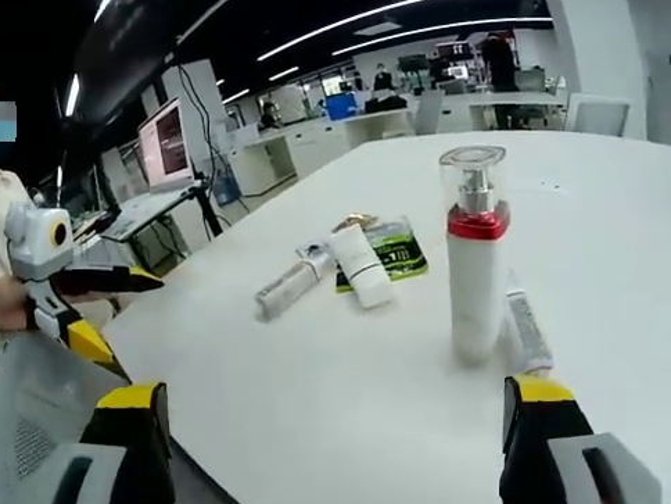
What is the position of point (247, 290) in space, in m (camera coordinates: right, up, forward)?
(-0.133, -0.059, 0.427)

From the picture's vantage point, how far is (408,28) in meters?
4.479

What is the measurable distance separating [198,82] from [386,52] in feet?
11.885

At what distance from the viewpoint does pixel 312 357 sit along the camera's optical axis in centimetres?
28.0

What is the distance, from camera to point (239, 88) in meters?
4.875

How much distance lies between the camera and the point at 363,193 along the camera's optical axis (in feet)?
2.112

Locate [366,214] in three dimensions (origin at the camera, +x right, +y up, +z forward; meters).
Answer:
(0.058, 0.070, 0.542)

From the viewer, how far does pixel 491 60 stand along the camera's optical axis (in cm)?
300.4

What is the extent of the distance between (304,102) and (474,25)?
3.921 m

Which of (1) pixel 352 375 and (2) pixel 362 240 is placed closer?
(1) pixel 352 375

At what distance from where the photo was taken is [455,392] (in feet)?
0.658

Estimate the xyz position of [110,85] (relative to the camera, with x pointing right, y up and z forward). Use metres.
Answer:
(-0.641, 0.478, 0.546)

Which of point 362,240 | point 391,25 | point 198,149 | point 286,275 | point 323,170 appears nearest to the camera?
point 286,275

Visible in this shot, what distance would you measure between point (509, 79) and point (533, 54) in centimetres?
243.1

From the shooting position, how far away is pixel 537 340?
179 mm

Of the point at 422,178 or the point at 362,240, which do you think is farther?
the point at 422,178

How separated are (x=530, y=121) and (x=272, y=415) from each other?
3816 millimetres

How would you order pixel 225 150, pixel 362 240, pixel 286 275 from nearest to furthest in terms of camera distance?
pixel 286 275
pixel 362 240
pixel 225 150

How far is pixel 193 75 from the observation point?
12.701ft

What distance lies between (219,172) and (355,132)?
7.233 ft

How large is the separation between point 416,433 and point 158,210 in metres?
0.688

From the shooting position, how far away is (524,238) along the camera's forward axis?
0.338 m
